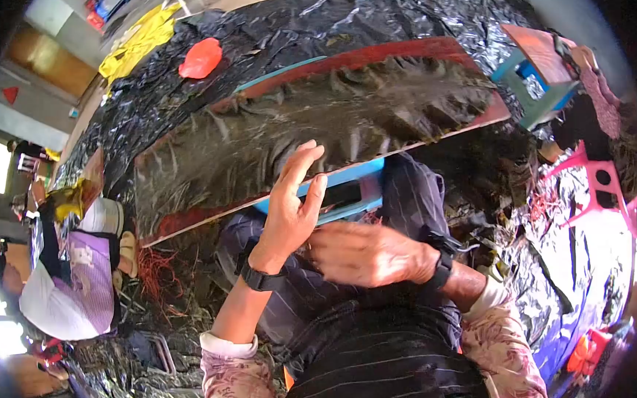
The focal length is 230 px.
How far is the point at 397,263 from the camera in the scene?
9.89 inches

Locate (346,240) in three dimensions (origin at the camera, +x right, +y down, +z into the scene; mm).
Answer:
(32, 47, 257)

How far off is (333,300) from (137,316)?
46.55 inches

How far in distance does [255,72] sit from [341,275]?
3.497 ft

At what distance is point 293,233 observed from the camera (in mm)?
268

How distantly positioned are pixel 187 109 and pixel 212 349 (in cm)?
116.9

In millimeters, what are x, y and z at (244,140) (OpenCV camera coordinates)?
(-139, -111, 402)

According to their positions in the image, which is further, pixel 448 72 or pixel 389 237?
pixel 448 72

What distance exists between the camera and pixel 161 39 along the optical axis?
3.644 feet

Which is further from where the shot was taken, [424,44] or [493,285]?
[424,44]

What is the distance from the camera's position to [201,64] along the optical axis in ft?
3.07

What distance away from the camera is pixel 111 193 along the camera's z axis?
93.6 centimetres

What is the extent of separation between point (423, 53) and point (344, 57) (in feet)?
0.59

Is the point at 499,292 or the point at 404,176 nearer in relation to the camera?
the point at 499,292

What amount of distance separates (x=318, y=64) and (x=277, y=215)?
0.33 m

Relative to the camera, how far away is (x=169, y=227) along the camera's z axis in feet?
1.30

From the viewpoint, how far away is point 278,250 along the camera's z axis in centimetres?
26.9

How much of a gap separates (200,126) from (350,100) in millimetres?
317

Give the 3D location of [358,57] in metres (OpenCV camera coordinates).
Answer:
(0.086, -0.295, 0.399)

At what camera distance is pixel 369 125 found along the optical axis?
1.214 ft

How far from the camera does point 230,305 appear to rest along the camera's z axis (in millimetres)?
271
